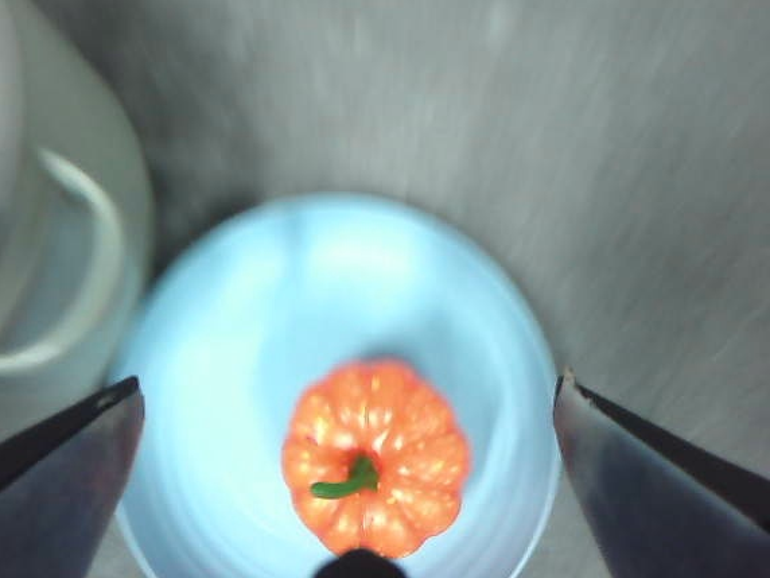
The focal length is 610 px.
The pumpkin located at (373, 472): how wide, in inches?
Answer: Somewhere near 2.8 inches.
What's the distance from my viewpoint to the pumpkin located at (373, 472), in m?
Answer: 0.224 meters from the camera.
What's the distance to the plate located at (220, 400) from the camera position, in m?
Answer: Around 0.294 meters.
